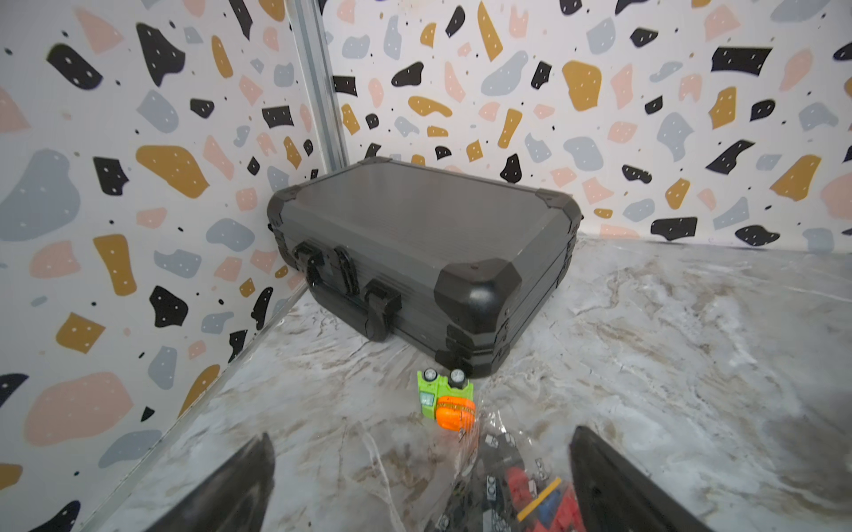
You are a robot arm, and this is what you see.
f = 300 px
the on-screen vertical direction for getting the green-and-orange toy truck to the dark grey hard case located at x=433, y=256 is up
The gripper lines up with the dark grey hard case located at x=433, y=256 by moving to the right.
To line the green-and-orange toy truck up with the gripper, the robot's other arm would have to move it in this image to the left.
